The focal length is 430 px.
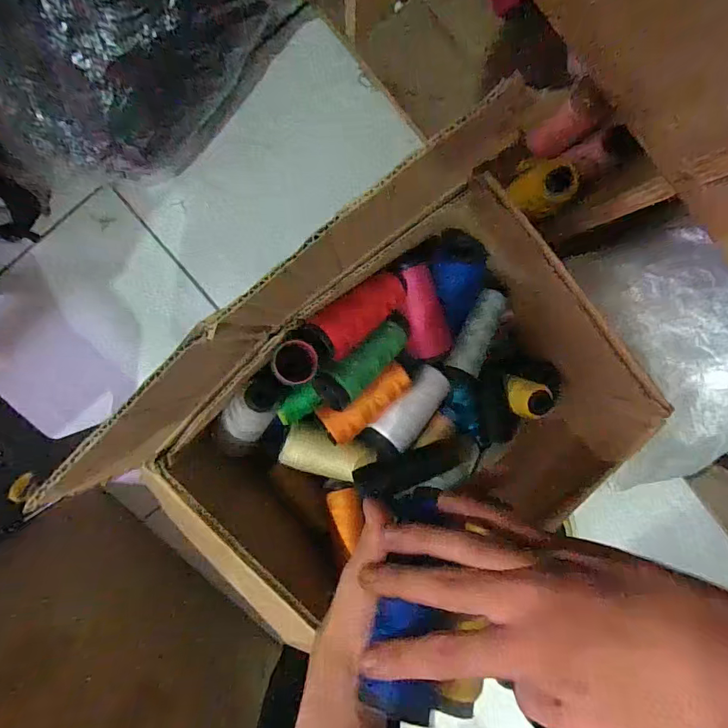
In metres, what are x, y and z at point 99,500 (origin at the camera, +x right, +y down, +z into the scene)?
(-0.325, 0.168, 0.528)

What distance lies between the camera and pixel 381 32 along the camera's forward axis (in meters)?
0.55

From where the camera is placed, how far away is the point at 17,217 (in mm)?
569

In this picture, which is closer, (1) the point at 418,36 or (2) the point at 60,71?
(2) the point at 60,71

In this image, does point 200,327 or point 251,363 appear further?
point 251,363

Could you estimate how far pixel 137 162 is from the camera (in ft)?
1.72

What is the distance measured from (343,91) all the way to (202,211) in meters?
0.25

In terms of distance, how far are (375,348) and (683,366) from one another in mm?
293

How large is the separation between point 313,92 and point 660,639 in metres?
0.65

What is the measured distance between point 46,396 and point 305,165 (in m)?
0.47

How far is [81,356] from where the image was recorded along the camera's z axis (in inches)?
24.82

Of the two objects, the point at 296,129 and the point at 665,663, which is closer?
the point at 665,663

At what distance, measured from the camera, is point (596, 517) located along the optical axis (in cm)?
68.1

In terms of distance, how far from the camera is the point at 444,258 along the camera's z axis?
456 millimetres

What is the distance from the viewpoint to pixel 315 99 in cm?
58.0

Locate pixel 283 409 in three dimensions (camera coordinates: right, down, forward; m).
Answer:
(-0.086, 0.049, 0.460)

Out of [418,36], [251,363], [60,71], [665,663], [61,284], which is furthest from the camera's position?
[61,284]

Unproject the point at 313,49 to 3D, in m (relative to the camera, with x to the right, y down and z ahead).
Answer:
(-0.065, -0.399, 0.547)

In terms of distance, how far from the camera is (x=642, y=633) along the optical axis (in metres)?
0.18

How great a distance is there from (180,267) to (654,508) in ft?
2.64

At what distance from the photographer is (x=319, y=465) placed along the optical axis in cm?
47.5

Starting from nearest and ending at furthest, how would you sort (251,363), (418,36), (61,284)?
(251,363), (418,36), (61,284)

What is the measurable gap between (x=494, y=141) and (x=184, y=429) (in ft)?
1.47
